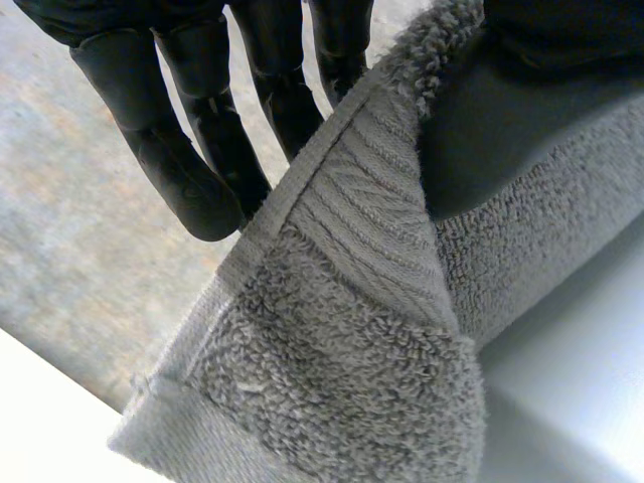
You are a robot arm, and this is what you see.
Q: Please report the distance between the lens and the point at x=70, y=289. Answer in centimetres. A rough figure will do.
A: The depth is 57 cm.
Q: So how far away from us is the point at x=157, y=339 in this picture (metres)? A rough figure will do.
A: That's 0.60 m.
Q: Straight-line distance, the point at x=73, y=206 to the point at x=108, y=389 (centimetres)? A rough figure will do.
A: Looks like 28 cm.
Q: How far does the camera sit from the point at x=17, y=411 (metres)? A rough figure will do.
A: It's roughly 0.51 m from the lens.
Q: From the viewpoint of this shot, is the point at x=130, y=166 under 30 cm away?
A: no
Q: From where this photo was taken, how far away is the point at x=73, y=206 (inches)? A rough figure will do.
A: Its depth is about 22 in.
